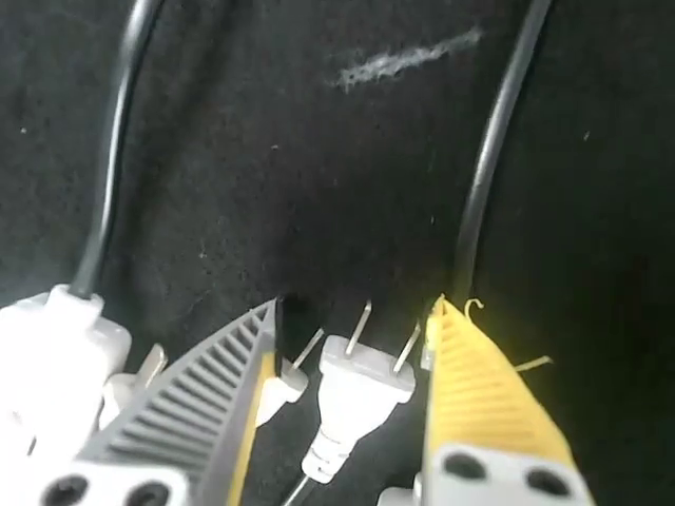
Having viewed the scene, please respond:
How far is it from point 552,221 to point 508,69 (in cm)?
3.9

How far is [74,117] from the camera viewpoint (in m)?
0.130

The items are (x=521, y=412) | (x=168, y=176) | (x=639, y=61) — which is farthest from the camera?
(x=168, y=176)

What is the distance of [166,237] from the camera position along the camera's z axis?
13.5cm

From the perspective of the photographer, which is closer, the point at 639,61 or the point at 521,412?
the point at 521,412

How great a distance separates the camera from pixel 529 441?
0.084m

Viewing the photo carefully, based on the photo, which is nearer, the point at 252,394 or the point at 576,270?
the point at 252,394

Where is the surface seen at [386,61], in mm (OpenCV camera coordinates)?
(15, -45, 118)

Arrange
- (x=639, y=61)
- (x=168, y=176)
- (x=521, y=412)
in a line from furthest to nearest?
(x=168, y=176) → (x=639, y=61) → (x=521, y=412)

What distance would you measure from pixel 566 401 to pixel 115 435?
0.370ft

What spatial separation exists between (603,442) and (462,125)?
0.312ft

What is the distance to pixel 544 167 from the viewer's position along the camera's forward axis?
0.385 ft

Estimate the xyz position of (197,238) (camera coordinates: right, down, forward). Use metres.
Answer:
(-0.036, -0.002, 0.135)

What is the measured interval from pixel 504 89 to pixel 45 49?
11.7cm

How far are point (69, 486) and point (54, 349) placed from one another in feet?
0.235

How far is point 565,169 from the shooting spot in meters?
0.117

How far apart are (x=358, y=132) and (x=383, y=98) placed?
0.40 inches

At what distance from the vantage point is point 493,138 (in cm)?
11.7

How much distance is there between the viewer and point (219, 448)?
8.3 centimetres

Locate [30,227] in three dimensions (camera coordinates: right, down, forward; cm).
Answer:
(-8.5, -0.5, 13.9)

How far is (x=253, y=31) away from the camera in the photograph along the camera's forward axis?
11.9cm

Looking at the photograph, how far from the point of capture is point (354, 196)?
127mm

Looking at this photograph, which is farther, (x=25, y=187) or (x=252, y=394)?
(x=25, y=187)
